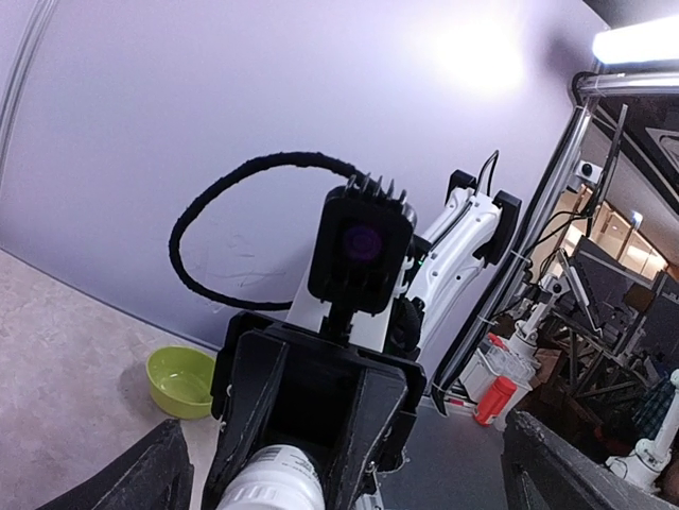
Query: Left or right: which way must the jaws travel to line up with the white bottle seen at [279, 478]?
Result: The white bottle seen at [279, 478]? left.
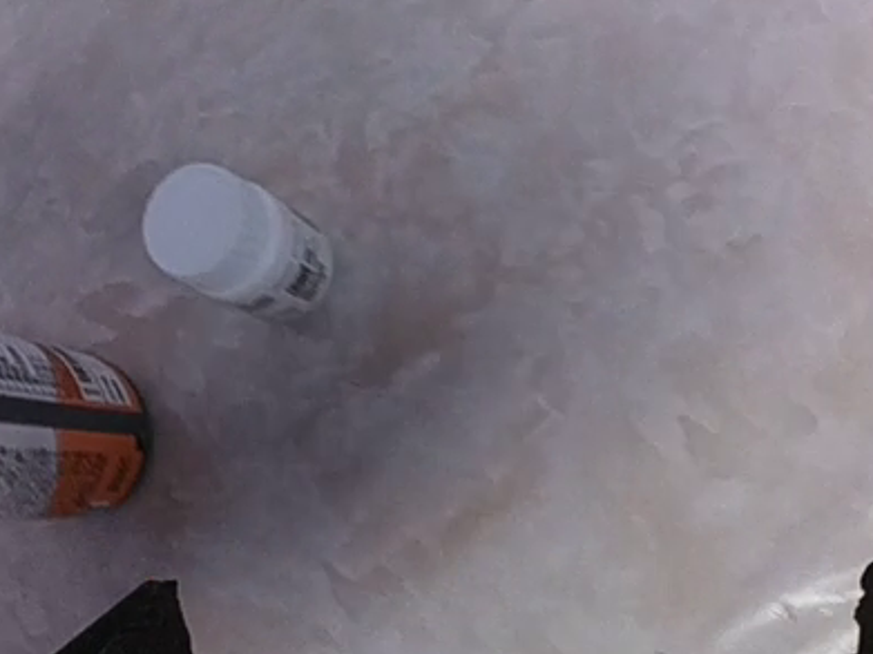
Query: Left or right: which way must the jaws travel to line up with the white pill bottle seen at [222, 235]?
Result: The white pill bottle seen at [222, 235]? left.
